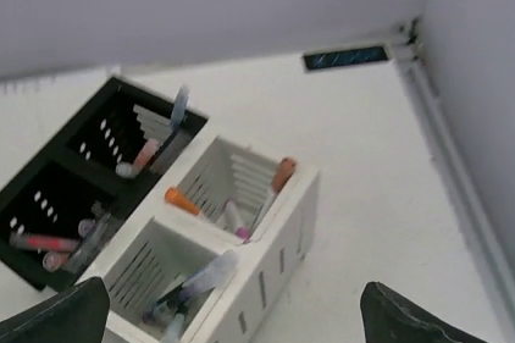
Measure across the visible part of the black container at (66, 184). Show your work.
Actual size: about 18.6 cm
Edge pixels: (10, 267), (152, 94)
Size in the image = sqrt((152 - 10)^2 + (267 - 94)^2) = 224 px
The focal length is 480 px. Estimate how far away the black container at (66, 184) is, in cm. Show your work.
Depth = focal length * actual size / size in the image = 480 * 18.6 / 224 = 39.9 cm
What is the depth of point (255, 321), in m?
0.42
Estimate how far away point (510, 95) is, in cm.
47.4
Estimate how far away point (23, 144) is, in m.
0.57
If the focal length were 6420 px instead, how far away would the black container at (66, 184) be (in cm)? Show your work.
Depth = focal length * actual size / size in the image = 6420 * 18.6 / 224 = 533.1 cm
